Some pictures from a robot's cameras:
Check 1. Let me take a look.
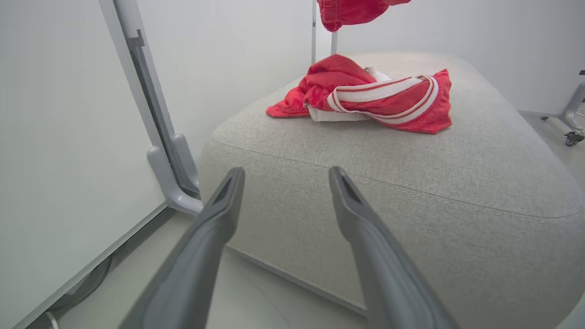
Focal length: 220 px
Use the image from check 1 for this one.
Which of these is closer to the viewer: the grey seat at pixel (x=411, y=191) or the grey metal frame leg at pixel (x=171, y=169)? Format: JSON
{"result": "grey seat"}
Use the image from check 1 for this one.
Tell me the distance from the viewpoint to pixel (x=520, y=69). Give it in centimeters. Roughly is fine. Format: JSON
{"result_cm": 97}
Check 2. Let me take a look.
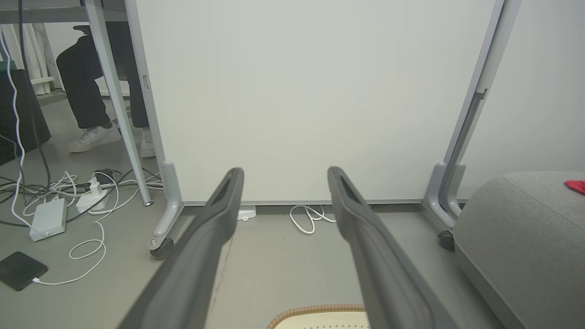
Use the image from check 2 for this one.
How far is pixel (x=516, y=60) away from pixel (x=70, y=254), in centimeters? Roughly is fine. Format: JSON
{"result_cm": 154}
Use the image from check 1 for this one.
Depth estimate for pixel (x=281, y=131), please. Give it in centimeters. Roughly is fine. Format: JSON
{"result_cm": 36}
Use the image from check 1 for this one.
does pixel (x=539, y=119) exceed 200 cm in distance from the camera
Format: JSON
{"result": false}
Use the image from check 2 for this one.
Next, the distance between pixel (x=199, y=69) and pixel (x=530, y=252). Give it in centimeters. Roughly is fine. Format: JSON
{"result_cm": 88}
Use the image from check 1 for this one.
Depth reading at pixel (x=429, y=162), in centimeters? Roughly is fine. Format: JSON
{"result_cm": 27}
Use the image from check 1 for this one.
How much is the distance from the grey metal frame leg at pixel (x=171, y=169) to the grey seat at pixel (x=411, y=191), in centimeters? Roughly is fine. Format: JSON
{"result_cm": 62}
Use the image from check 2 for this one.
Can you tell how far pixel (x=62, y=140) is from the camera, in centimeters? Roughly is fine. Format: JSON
{"result_cm": 156}
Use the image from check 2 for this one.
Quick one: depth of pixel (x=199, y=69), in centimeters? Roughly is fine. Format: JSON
{"result_cm": 63}
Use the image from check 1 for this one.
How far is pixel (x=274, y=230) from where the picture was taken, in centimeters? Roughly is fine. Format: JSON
{"result_cm": 35}
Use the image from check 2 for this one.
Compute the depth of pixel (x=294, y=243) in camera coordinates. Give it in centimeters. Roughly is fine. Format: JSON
{"result_cm": 76}
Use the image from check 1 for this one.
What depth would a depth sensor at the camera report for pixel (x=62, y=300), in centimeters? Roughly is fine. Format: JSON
{"result_cm": 47}
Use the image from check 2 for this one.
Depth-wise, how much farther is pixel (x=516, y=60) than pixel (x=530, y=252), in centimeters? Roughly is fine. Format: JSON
{"result_cm": 24}
